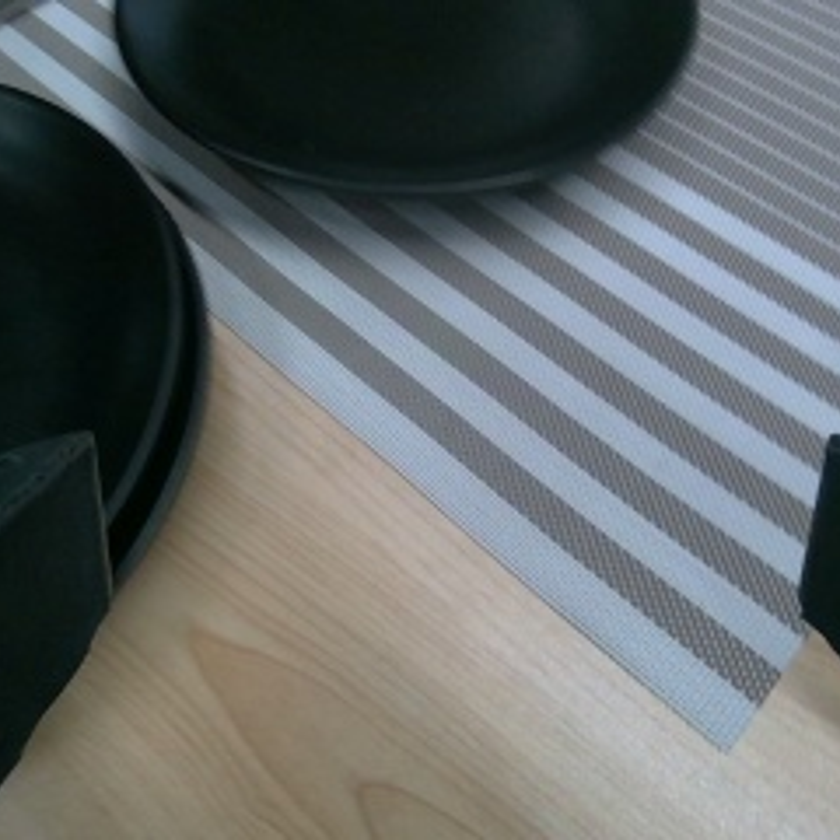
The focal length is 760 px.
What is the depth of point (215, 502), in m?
0.214
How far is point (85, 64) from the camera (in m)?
0.297
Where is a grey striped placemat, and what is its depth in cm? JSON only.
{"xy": [600, 341], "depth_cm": 23.7}
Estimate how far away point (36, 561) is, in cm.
7.2
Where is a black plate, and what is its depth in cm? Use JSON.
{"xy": [362, 96], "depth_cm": 27.7}
